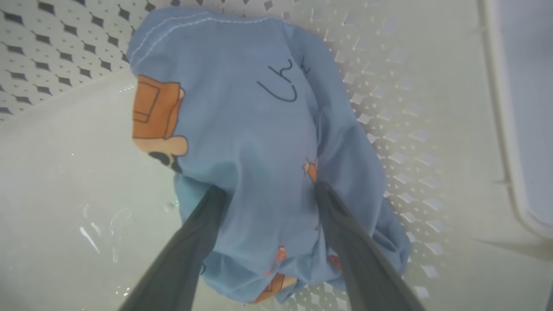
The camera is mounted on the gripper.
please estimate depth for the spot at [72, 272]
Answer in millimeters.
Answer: Its depth is about 151 millimeters.
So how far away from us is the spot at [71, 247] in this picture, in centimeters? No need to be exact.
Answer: I'd estimate 15 centimeters.
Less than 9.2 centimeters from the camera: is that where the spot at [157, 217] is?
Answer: nope
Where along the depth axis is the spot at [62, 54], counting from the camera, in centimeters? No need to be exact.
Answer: Estimated at 11 centimeters.
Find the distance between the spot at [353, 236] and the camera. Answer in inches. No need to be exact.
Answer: Depth: 3 inches.
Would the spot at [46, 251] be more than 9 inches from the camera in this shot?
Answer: nope
